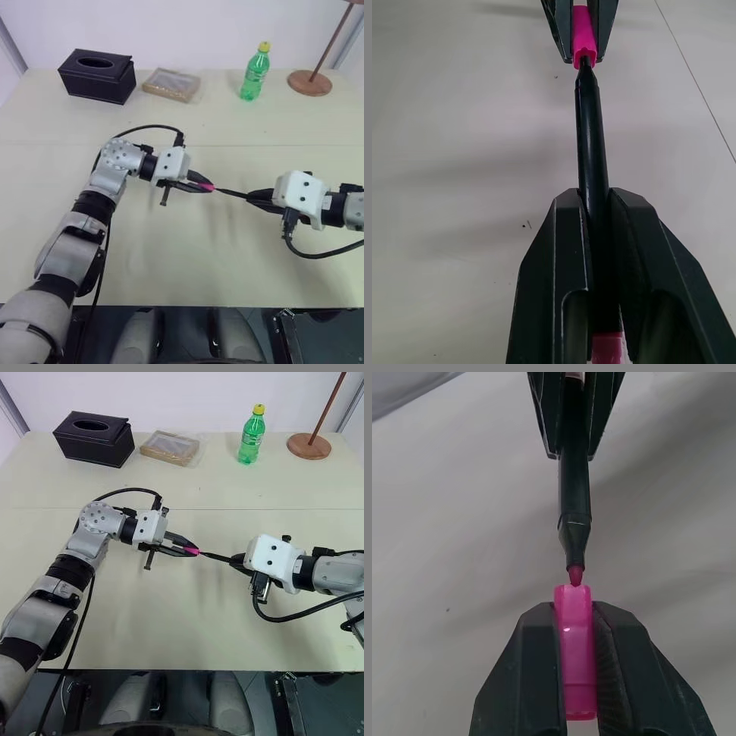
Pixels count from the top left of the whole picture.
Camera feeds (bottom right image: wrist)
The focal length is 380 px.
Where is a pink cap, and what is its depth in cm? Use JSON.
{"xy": [574, 655], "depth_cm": 8.7}
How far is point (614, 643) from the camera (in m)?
0.074
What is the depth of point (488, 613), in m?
0.226
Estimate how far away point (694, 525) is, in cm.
21.2
